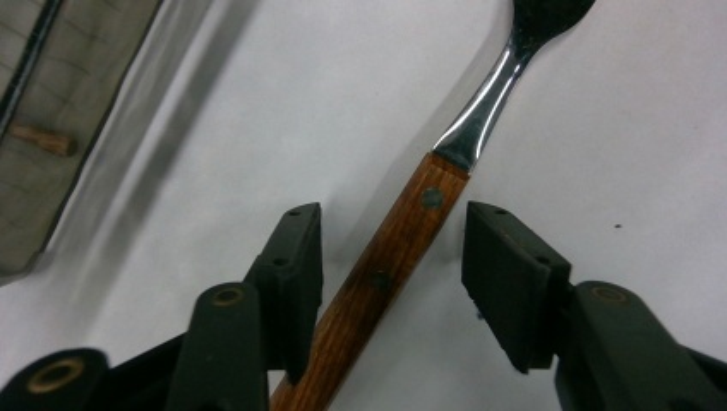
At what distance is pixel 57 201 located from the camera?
108 millimetres

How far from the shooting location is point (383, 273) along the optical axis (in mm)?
103

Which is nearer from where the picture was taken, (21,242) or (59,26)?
(59,26)

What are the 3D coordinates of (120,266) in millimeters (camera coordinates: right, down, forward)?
(-76, 19, 116)

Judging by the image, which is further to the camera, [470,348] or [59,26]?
[470,348]

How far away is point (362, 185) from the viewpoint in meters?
0.111

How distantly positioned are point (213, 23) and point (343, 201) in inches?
2.51

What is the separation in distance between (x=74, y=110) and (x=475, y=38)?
110mm

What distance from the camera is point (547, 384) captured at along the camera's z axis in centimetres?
11.6

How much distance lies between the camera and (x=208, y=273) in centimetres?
11.6

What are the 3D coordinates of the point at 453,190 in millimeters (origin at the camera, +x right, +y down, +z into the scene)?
(24, -4, 98)

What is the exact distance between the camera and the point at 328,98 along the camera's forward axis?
0.354 ft

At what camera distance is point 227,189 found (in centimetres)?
11.2

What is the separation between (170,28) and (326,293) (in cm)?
9.1

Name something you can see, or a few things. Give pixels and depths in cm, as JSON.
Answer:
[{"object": "handle", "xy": [403, 238], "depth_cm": 10.2}]

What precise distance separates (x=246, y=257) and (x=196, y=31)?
68mm

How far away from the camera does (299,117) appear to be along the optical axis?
109 mm

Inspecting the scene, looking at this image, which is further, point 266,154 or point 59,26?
point 266,154
